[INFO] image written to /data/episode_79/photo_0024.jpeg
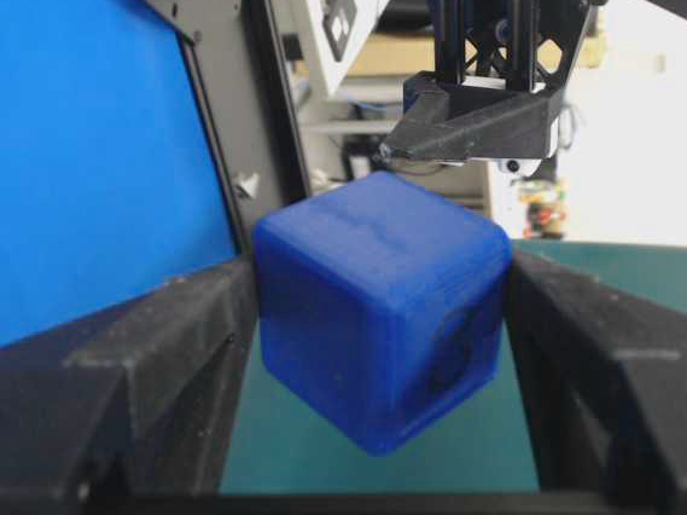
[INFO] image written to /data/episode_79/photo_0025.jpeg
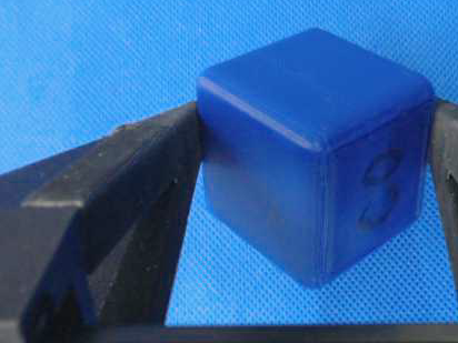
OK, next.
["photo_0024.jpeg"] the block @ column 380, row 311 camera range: 13.0 centimetres.
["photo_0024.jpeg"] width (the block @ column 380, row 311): 5.4 centimetres.
